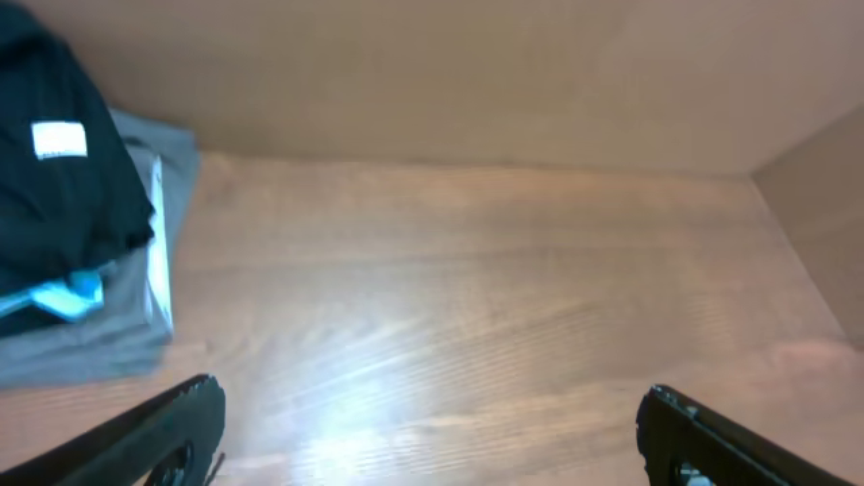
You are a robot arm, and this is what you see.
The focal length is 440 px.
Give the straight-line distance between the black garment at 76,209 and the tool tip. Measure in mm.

372 millimeters

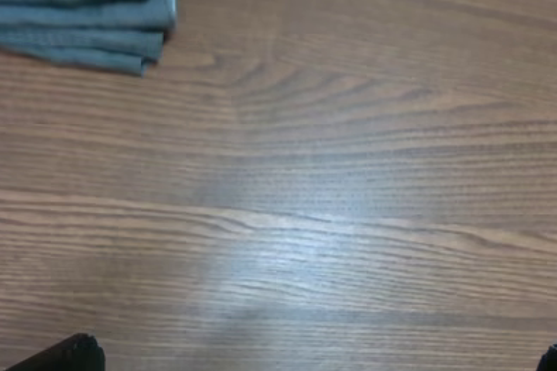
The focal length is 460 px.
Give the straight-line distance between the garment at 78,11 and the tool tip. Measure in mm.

305 millimeters

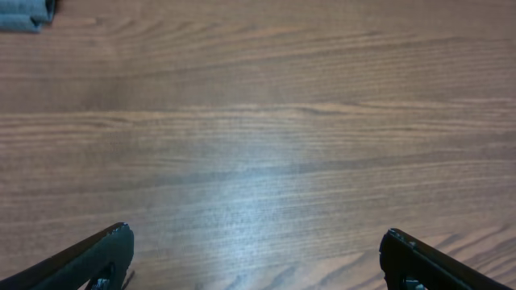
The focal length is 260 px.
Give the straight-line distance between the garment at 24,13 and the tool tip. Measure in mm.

322 millimeters

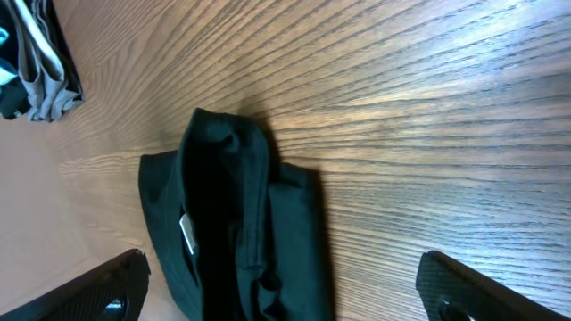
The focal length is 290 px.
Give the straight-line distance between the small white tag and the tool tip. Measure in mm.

135 millimeters

